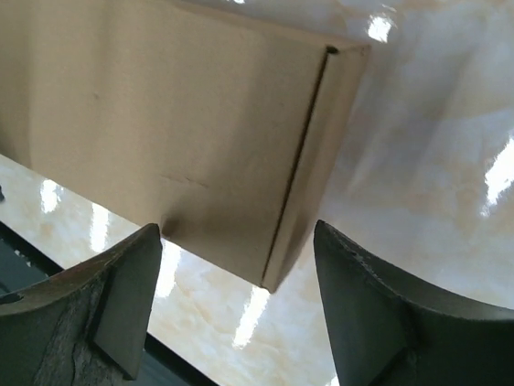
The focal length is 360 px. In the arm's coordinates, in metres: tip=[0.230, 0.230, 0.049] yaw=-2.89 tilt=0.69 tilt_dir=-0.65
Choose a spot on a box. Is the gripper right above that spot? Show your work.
Box: at (195, 119)
Going straight down, the gripper lands at: (237, 230)
Error right in the picture ≈ -0.010 m
Error up in the picture ≈ 0.047 m
Picture right, in the arm's axes = (cos(yaw), sin(yaw)) = (cos(-2.89), sin(-2.89)) = (-0.969, -0.249)
Picture up, in the arm's axes = (-sin(yaw), cos(yaw)) = (0.249, -0.969)
Move = error right × picture right + error up × picture up = -0.010 × (-0.969, -0.249) + 0.047 × (0.249, -0.969) = (0.021, -0.043) m
Target = tip + move = (0.230, 0.230) + (0.021, -0.043) = (0.251, 0.187) m
Length of the move = √(0.021² + (-0.043)²) = 0.048 m
Lined up (within 0.02 m)? 0.048 ≥ 0.02, so no
